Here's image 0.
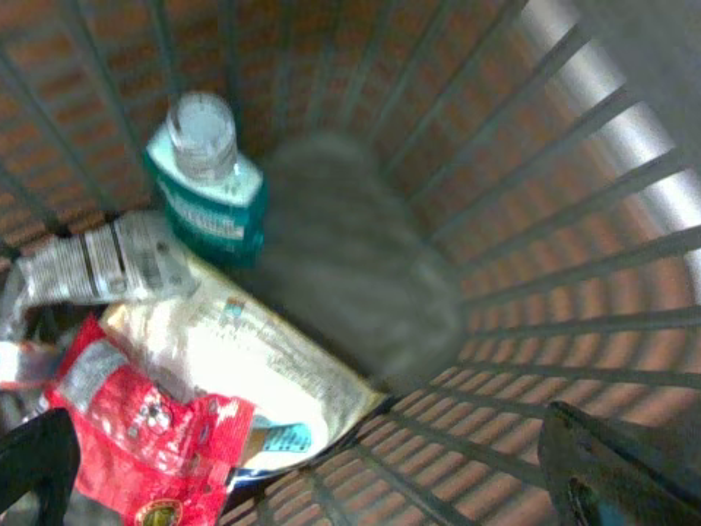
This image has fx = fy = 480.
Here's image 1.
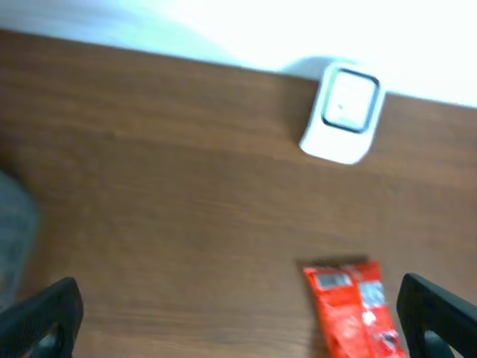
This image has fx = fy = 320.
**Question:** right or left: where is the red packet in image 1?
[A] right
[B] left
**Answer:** A

